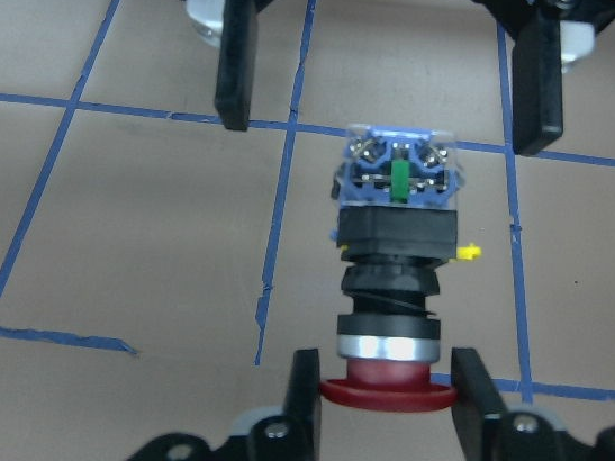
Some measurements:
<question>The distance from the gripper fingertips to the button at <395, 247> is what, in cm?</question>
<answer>Estimated at 5.0 centimetres.</answer>
